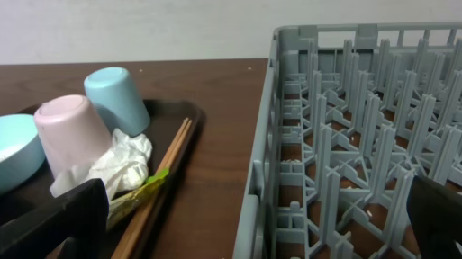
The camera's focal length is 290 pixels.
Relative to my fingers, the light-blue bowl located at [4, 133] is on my left.
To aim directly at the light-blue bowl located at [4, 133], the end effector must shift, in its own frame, down.
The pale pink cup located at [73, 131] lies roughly 289 mm from the fingertips.
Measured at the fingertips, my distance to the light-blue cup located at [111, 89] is 333 mm.
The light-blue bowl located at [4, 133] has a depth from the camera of 379 mm.
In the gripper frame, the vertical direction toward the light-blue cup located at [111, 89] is down.
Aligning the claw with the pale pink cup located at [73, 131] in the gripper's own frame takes 198 mm left and 91 mm down.
